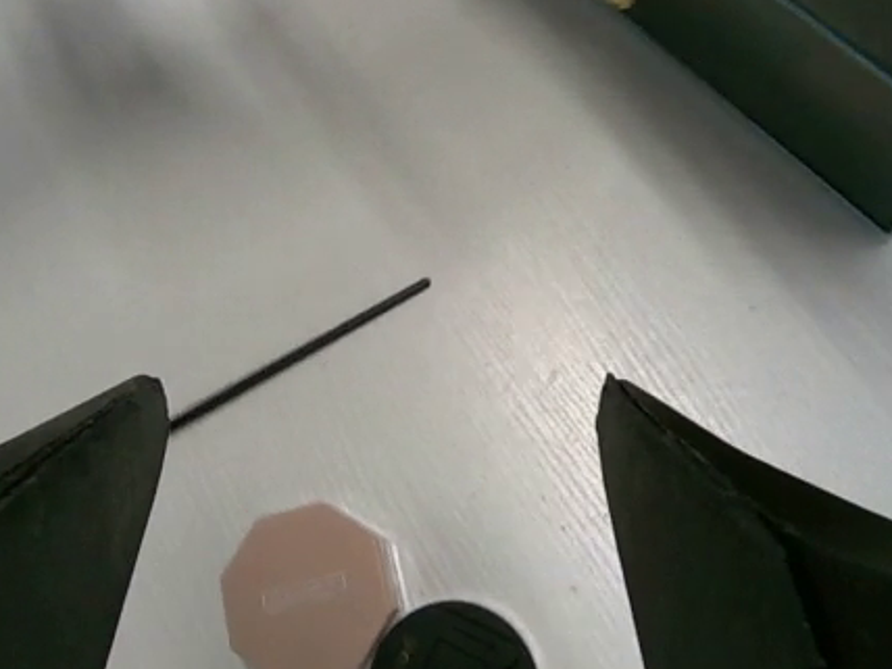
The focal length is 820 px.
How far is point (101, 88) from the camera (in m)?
0.431
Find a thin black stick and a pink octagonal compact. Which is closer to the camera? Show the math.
Thin black stick: at (299, 351), depth ~ 36.4 cm
Pink octagonal compact: at (311, 590), depth ~ 30.4 cm
Compare the depths: 30.4 < 36.4
Closer to the camera: pink octagonal compact
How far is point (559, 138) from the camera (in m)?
0.382
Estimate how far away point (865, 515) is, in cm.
8.6
